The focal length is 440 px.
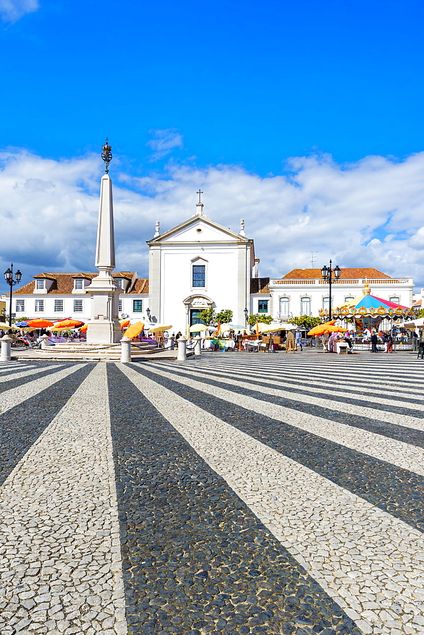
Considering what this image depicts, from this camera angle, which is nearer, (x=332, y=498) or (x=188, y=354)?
(x=332, y=498)

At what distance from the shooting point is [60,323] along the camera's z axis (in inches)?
1257

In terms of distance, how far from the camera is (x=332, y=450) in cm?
455

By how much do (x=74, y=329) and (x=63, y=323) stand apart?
16013mm

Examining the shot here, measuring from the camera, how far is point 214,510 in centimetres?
308

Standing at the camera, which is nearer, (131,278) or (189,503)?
(189,503)

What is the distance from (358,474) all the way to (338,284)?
49288 mm

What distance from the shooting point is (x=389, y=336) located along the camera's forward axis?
27562mm

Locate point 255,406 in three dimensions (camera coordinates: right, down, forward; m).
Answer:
(0.72, 1.47, 7.16)

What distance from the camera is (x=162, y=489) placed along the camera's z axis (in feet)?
11.4

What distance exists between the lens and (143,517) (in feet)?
9.71

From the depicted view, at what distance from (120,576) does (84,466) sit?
187cm

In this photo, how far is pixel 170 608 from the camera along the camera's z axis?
80.0 inches

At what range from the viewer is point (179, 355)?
2034 centimetres

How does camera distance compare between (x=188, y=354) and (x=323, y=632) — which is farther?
(x=188, y=354)

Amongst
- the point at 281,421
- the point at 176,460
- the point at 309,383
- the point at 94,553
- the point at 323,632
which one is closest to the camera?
the point at 323,632

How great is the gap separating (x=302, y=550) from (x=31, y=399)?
6386 mm

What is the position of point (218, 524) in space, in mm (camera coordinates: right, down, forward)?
(46, 1358, 2852)

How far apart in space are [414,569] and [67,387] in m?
8.28

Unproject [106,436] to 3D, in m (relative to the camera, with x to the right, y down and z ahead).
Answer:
(-1.23, 1.39, 5.10)

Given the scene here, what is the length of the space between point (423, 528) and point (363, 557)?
615mm

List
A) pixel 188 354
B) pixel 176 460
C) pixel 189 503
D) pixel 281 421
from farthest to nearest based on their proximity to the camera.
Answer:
pixel 188 354 > pixel 281 421 > pixel 176 460 > pixel 189 503

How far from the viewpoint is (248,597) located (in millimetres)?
2115
